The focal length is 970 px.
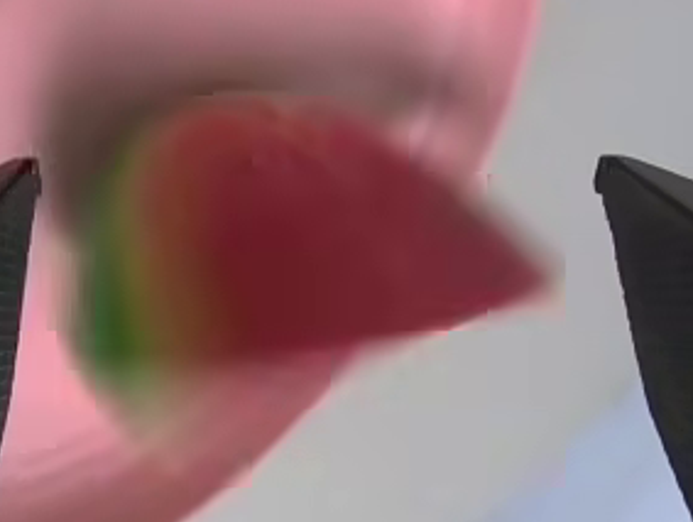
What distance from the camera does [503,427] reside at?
0.475 meters

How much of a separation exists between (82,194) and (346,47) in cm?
6.9

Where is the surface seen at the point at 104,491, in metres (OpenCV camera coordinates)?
(-0.059, 0.055, 0.236)

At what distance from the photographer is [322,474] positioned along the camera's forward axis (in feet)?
1.157

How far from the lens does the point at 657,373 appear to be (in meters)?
0.114

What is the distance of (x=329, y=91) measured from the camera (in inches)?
8.55

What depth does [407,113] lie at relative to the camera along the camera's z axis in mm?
247

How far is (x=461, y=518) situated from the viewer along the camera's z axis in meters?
0.516

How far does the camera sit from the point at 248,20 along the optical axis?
185 millimetres

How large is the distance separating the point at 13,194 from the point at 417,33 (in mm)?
137

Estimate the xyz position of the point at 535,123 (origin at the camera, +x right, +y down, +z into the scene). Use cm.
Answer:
(5.8, -4.3, 30.2)

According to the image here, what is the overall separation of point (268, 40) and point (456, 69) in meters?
0.072

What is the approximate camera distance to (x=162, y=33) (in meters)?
0.171

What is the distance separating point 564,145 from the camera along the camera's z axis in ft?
1.082

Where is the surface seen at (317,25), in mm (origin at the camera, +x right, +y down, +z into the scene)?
(-6, -50, 201)

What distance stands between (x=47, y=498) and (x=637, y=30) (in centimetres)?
22.6
